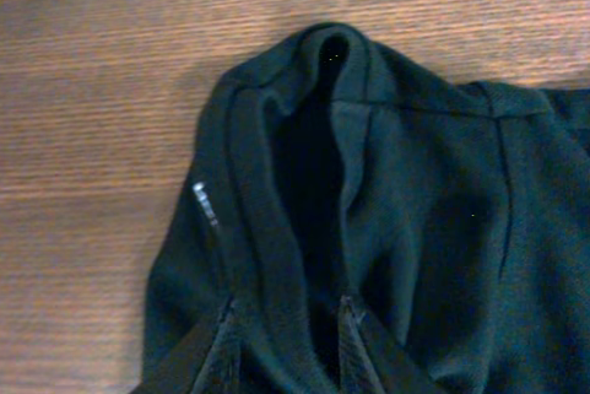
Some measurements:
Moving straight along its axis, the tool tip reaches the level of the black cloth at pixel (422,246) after 4.0 centimetres.
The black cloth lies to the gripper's right.
